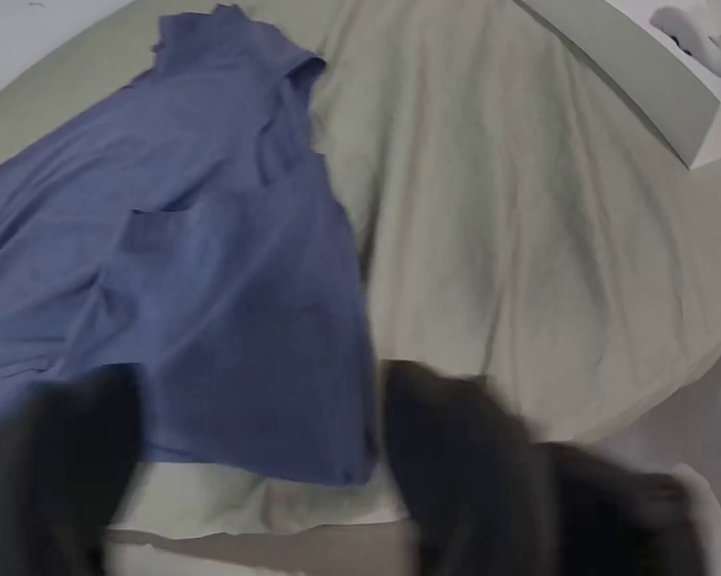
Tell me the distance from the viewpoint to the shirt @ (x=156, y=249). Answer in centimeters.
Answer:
25.0 centimetres.
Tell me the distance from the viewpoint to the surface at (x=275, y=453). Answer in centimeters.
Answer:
17.7 centimetres.
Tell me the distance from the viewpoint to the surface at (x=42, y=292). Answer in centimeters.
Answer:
24.6 centimetres.
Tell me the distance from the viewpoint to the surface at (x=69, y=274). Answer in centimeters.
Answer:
25.1 centimetres.
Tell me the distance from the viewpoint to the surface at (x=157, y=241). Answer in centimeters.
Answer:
25.3 centimetres.
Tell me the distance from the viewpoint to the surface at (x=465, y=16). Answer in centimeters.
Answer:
33.2 centimetres.
